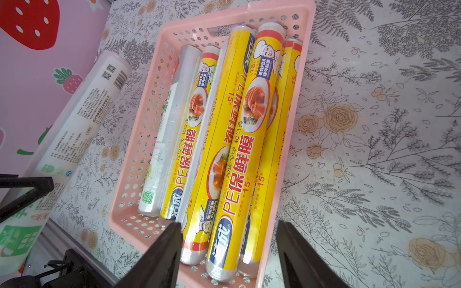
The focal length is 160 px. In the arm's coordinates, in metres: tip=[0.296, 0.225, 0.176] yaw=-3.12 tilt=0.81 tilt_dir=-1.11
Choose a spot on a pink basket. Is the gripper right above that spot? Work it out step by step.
Pink basket: at (138, 228)
Where the gripper would land: (268, 208)
Gap right in the image ≈ -0.205 m
Gap up in the image ≈ -0.039 m
Image right, in the arm's axes = (cos(yaw), sin(yaw)) = (cos(-3.12), sin(-3.12)) = (-1.000, -0.022)
Image up, in the arm's axes = (-sin(yaw), cos(yaw)) = (0.022, -1.000)
Move = gap right × image right + gap up × image up = -0.205 × (-1.000, -0.022) + (-0.039) × (0.022, -1.000) = (0.204, 0.044) m
Goal = tip + move = (0.296, 0.225) + (0.204, 0.044) = (0.500, 0.269) m
Distance to move = √(0.204² + 0.044²) = 0.209 m
Lined up (within 0.02 m)? 0.209 ≥ 0.02, so no
